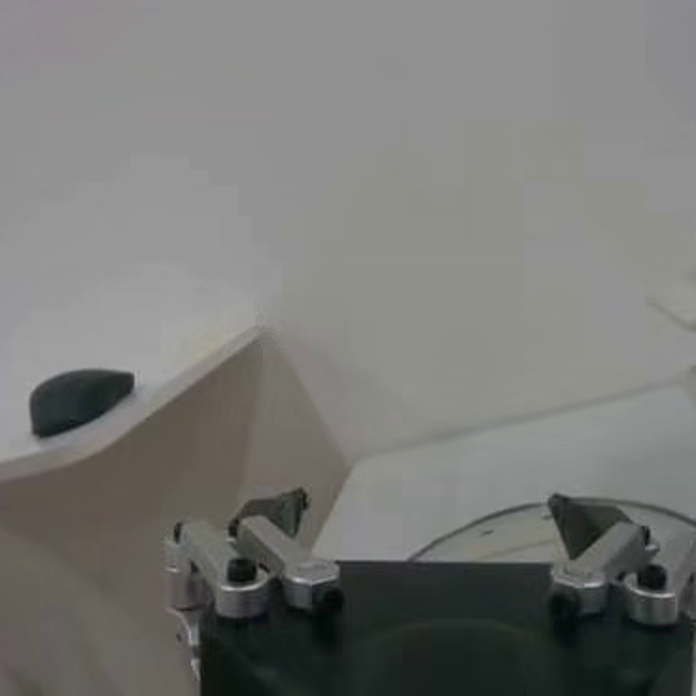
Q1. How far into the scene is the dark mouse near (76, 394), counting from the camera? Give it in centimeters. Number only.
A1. 53.0

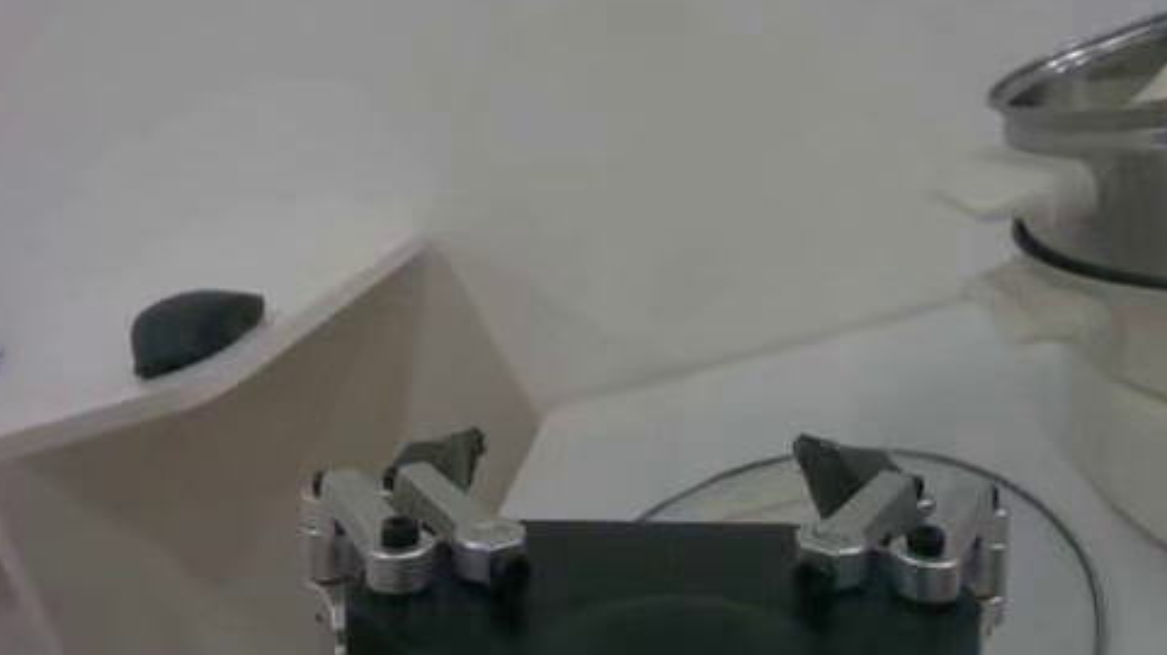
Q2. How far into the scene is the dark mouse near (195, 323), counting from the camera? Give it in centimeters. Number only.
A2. 52.8

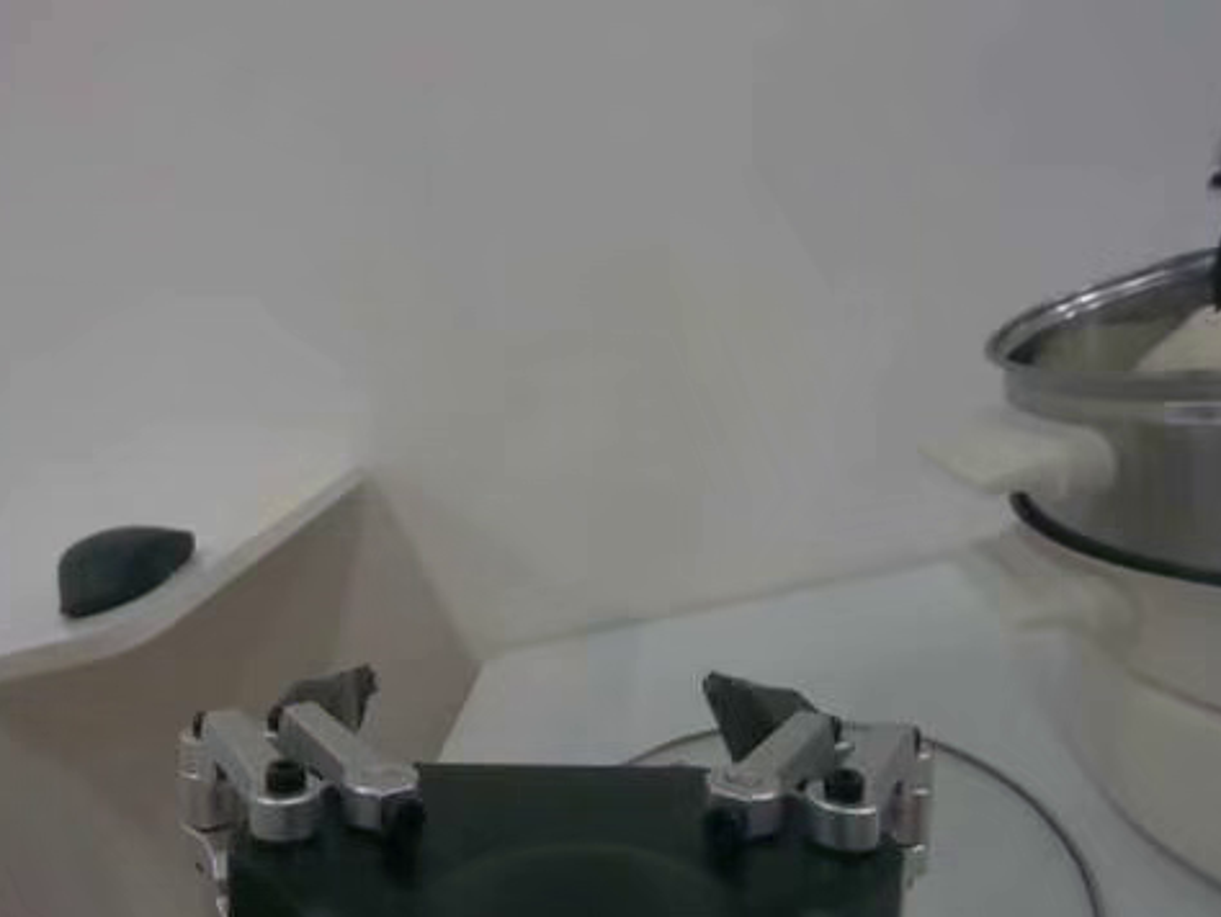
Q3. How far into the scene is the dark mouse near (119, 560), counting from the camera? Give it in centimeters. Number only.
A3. 53.7

